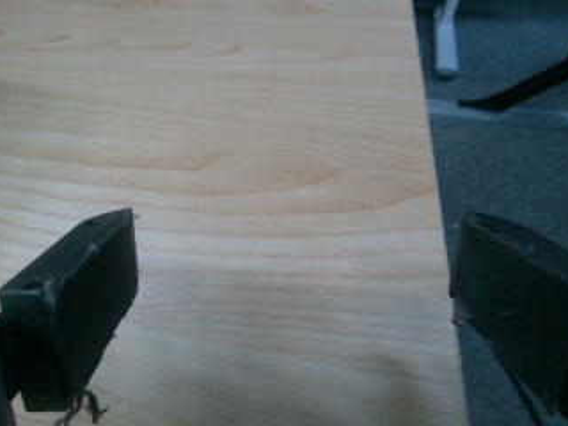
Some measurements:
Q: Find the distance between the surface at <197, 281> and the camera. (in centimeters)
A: around 13.1 centimeters
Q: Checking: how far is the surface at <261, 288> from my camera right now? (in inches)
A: around 5.1 inches
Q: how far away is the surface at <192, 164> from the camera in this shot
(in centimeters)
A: around 16.9 centimeters
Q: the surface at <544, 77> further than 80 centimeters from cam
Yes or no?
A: yes
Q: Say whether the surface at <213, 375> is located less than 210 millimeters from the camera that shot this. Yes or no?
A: yes
